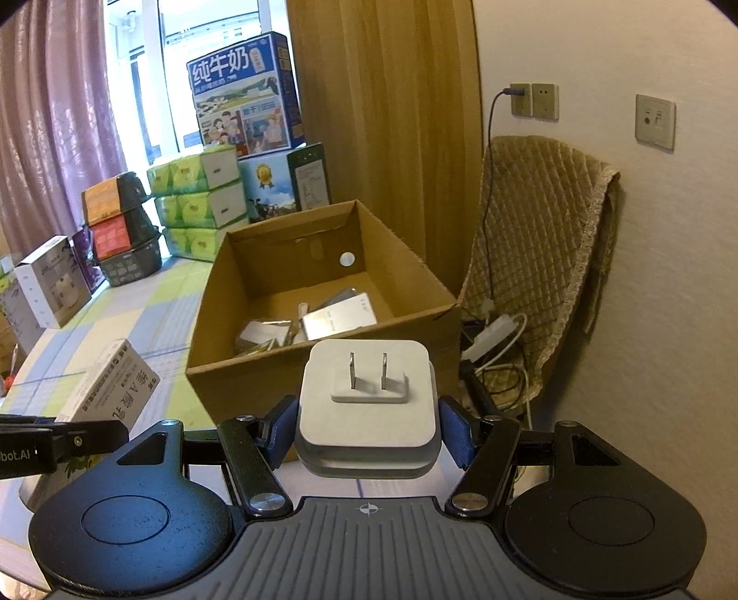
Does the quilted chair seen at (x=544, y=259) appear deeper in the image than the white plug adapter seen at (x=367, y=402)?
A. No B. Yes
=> B.
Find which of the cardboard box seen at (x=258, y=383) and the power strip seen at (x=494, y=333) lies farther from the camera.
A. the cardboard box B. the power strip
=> B.
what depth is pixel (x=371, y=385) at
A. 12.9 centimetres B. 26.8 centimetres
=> A.
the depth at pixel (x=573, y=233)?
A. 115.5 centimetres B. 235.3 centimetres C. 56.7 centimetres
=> C.
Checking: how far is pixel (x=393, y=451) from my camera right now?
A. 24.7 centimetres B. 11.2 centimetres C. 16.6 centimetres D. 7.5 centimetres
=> B.
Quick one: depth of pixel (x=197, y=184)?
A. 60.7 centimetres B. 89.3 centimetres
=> A.
